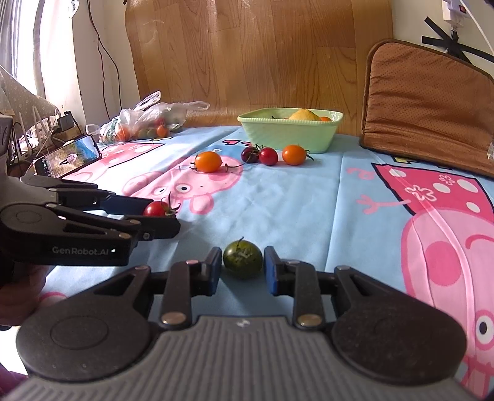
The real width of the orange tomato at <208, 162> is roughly 3.8 cm.
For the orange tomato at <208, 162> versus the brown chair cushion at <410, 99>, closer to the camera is the orange tomato.
